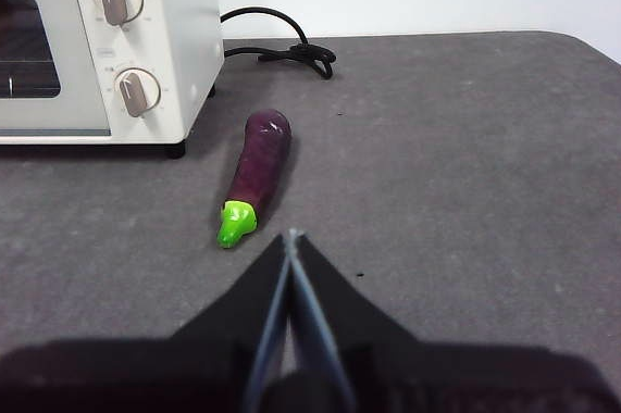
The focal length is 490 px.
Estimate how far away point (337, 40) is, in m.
0.769
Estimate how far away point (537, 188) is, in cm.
40.9
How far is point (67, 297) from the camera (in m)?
0.314
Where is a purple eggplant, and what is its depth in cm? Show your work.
Pixel: (256, 173)
Edge pixels: (234, 174), (276, 187)
Size in pixels = sqrt((276 - 234)**2 + (187 - 174)**2) = 44 px
Physical size ~ 3.4 cm
Distance = focal length * physical size / size in pixels = 490 * 3.4 / 44 = 37.9 cm
